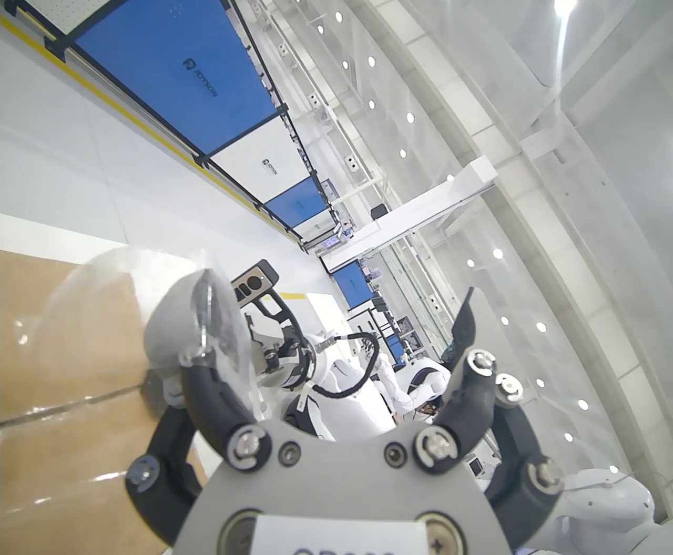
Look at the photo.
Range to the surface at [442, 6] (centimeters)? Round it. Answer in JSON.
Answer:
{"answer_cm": 417}
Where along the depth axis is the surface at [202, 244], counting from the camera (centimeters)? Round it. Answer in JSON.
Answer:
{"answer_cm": 209}
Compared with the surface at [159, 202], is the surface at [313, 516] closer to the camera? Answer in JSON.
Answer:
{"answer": true}
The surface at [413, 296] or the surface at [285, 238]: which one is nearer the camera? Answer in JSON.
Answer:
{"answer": "surface at [285, 238]"}
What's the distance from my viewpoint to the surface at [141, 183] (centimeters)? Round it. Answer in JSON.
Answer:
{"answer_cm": 167}
